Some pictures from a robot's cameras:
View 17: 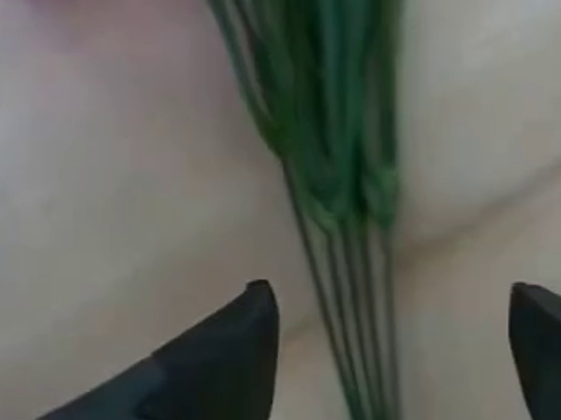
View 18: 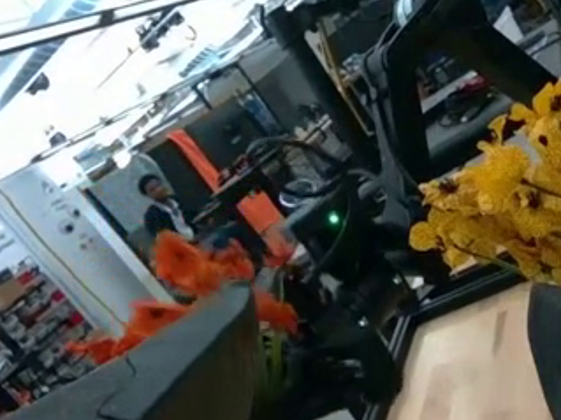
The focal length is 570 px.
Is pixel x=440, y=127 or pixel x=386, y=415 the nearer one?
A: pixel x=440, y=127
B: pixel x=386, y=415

B: pixel x=386, y=415

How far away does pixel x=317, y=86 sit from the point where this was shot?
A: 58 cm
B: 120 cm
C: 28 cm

B: 120 cm

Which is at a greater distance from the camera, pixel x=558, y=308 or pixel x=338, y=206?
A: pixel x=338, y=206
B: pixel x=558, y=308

A: pixel x=338, y=206

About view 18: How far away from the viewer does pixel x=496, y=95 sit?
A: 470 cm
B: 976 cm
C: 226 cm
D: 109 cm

D: 109 cm

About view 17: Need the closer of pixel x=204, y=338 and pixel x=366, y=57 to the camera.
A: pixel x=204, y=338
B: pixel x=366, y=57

A: pixel x=204, y=338

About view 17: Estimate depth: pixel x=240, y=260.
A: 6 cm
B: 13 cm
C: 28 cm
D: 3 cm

B: 13 cm

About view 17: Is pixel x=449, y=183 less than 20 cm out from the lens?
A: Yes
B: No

A: Yes

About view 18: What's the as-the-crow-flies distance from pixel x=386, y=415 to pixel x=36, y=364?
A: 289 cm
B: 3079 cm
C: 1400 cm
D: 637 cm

A: 289 cm

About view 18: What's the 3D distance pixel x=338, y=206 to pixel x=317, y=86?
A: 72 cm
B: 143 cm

A: 72 cm

